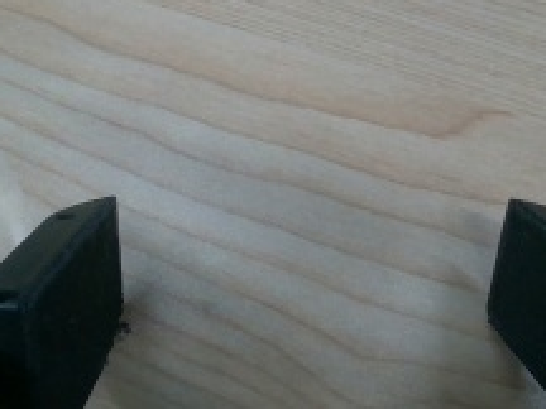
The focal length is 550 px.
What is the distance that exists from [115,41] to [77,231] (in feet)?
0.252

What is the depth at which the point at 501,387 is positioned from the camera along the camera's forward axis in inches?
3.97

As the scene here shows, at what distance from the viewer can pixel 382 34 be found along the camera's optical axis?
14.1cm

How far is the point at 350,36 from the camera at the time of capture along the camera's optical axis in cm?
14.1

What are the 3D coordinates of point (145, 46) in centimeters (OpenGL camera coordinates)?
(-3.2, 4.0, -13.7)

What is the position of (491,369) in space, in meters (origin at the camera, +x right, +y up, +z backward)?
(0.040, -0.031, -0.102)

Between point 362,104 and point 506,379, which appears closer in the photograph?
point 506,379

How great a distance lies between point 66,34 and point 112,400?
0.092m

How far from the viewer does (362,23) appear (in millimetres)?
143

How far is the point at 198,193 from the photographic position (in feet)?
0.387

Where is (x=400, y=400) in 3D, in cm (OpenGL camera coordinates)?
(2.3, -3.5, -9.9)

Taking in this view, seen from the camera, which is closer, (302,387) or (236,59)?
(302,387)

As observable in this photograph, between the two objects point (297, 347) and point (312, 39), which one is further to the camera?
point (312, 39)

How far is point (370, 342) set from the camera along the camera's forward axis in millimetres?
104

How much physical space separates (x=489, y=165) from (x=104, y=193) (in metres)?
0.084

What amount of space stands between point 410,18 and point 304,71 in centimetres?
3.3

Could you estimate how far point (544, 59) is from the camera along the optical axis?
0.454ft

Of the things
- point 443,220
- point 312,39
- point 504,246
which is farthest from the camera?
point 312,39

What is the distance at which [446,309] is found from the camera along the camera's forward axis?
0.107m

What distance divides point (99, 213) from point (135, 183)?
3.5 centimetres

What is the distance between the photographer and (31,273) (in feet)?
0.215

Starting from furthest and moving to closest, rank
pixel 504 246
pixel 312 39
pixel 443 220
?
1. pixel 312 39
2. pixel 443 220
3. pixel 504 246
